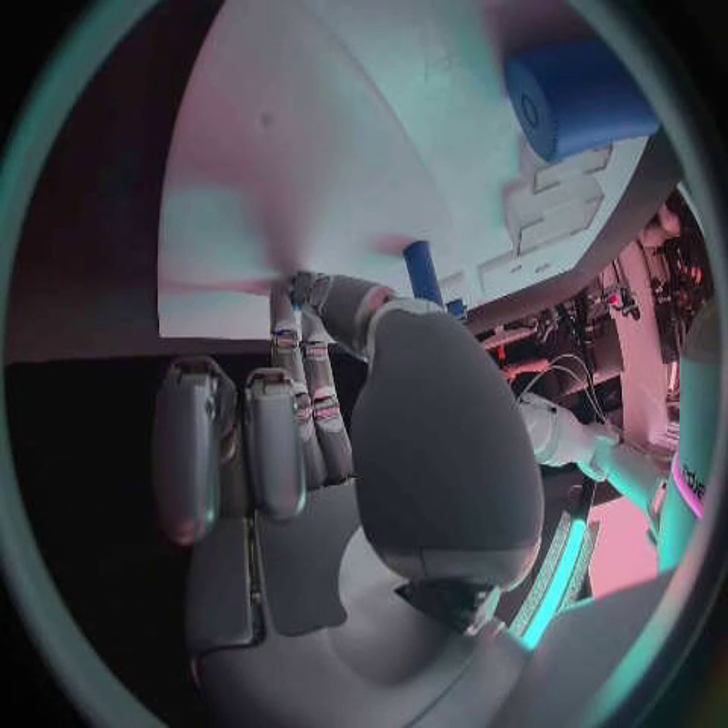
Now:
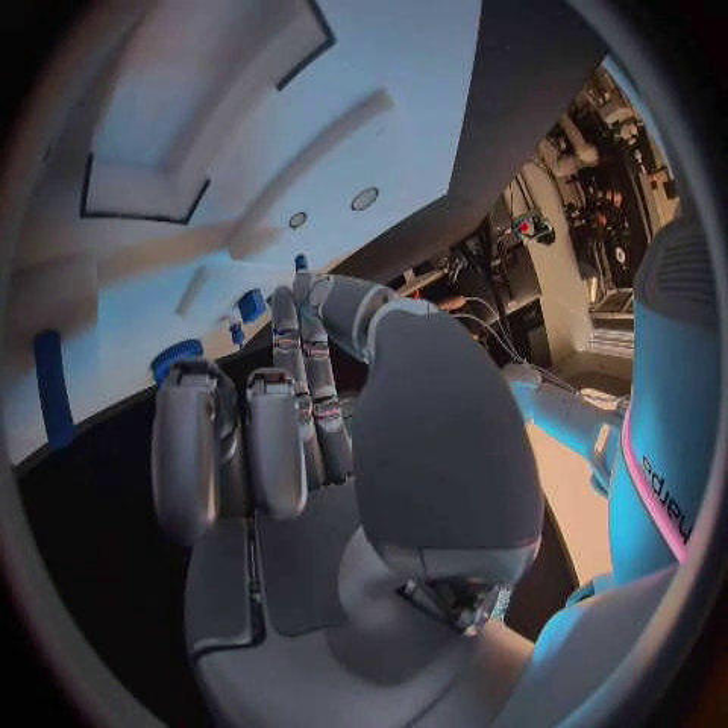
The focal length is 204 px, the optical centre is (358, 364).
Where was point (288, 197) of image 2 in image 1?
[523, 257]
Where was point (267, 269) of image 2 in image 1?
[478, 288]
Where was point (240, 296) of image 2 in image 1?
[451, 299]
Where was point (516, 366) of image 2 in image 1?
[599, 425]
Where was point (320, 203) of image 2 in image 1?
[527, 264]
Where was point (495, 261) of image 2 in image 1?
[588, 327]
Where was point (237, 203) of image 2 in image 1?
[506, 249]
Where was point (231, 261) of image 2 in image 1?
[474, 275]
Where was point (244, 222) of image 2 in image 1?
[499, 258]
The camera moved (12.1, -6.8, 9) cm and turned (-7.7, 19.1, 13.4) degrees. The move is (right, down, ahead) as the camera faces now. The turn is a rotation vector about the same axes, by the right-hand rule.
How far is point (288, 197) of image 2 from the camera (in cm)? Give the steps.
Same point in image 1: (523, 257)
Lens distortion: too large to triangulate
Estimated depth ≈ 9.3 cm
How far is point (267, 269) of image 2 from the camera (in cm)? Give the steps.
Same point in image 1: (478, 288)
Lens distortion: too large to triangulate
Estimated depth ≈ 15.2 cm
